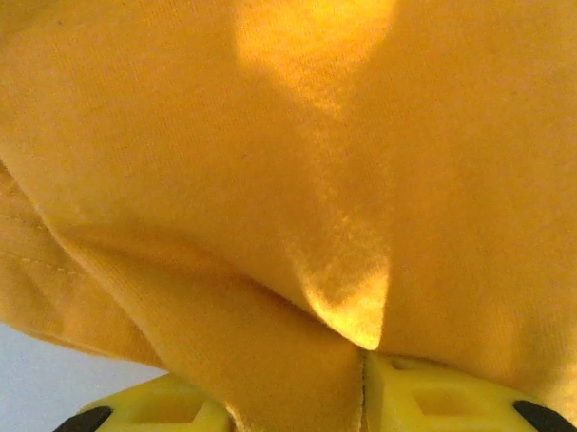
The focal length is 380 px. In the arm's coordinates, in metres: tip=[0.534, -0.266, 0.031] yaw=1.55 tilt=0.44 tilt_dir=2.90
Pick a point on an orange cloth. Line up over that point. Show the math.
Orange cloth: pixel (257, 192)
Where the gripper would land: (310, 366)
Offset right in the image ~ -0.012 m
Offset up in the image ~ 0.043 m
Image right, in the arm's axes = (cos(yaw), sin(yaw)) = (cos(1.55), sin(1.55)) = (0.021, 1.000)
Image up, in the arm's axes = (-sin(yaw), cos(yaw)) = (-1.000, 0.021)
Move = offset right * image right + offset up * image up = -0.012 * (0.021, 1.000) + 0.043 * (-1.000, 0.021) = (-0.043, -0.011) m
New position = tip + move = (0.534, -0.266) + (-0.043, -0.011) = (0.491, -0.277) m
Length of the move = sqrt((-0.043)**2 + (-0.011)**2) = 0.044 m
Lined up to begin with (within 0.02 m)? 0.044 >= 0.02, so no
